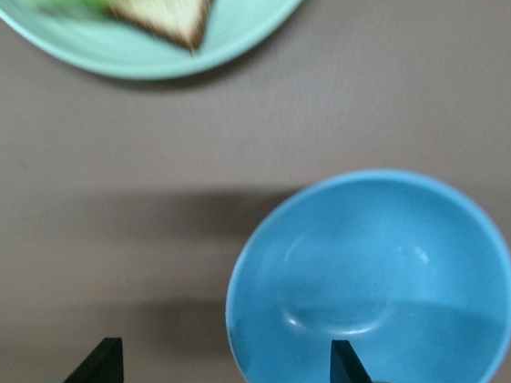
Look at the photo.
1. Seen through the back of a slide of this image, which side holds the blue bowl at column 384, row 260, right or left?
left
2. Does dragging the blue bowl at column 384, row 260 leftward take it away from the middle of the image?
no
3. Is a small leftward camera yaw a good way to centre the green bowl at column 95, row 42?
yes
